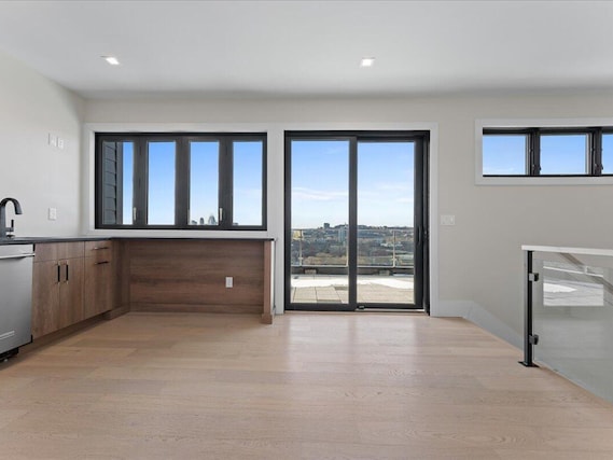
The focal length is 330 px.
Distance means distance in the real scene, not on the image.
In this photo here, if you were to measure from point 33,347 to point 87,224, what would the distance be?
5.69 feet

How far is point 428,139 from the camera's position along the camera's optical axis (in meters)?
4.05

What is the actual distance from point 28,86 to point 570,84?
5644 mm

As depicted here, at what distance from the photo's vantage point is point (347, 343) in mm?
2897

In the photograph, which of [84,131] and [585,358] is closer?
[585,358]

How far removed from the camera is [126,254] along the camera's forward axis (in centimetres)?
394

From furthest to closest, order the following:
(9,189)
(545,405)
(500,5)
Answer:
(9,189) > (500,5) > (545,405)

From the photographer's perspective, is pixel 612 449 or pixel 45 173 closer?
pixel 612 449

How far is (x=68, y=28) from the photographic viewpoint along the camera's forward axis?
2.60m

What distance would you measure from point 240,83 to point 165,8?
1.25 metres

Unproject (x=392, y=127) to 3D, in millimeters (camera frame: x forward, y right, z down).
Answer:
(3960, 1037, -1234)

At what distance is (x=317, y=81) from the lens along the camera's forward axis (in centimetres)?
352

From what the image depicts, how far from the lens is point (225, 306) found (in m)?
3.94

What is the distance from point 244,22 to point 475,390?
3059mm

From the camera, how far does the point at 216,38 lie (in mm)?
2737

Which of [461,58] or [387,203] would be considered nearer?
[461,58]

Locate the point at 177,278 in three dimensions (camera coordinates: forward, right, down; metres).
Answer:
(3.95, -1.57, 0.59)

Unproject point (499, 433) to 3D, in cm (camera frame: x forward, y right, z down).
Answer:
(161, 94, 99)

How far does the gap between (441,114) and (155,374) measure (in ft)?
13.0

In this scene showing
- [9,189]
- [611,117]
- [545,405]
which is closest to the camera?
[545,405]

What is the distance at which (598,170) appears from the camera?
12.9ft

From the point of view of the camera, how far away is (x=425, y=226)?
4.07 meters

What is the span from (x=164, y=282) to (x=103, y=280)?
2.16 ft
